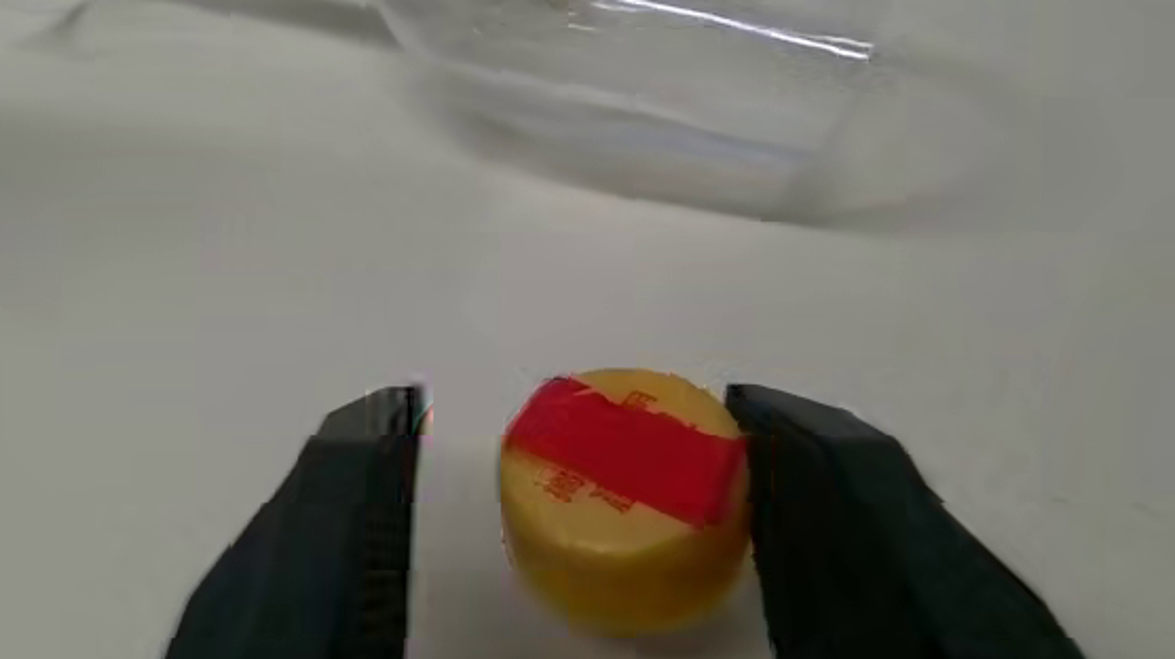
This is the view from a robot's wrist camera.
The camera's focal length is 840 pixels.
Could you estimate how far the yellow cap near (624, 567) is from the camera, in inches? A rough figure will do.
3 inches
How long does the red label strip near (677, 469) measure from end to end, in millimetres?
25 millimetres
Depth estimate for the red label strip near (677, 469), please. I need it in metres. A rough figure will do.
0.09 metres
